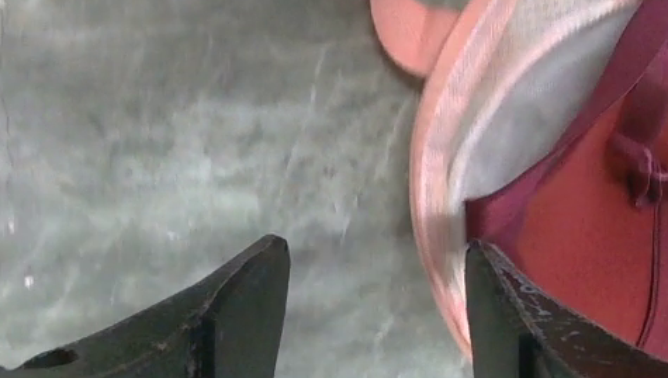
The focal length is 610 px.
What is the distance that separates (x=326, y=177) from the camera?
0.19 metres

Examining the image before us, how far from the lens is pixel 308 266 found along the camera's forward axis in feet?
0.64

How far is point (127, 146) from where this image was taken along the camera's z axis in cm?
17.2

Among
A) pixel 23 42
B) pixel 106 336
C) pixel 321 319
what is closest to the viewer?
pixel 106 336

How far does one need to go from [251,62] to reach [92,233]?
0.07 meters

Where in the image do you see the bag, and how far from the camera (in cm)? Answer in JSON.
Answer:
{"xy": [426, 163], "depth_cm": 17.4}

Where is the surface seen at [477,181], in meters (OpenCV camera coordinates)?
(0.044, -0.002, 0.183)

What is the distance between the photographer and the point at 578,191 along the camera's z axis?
0.19 metres

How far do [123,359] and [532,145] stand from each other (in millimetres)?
143

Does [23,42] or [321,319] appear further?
[321,319]

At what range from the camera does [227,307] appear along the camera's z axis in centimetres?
9.9

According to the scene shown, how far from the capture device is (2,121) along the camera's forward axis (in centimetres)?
16.3

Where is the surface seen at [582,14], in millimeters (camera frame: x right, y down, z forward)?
(75, -53, 175)

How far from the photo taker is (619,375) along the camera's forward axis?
66 mm

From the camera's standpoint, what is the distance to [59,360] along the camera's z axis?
3.27 inches

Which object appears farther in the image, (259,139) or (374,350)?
(374,350)

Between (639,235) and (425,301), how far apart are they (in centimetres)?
7.6

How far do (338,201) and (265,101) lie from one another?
0.127 ft
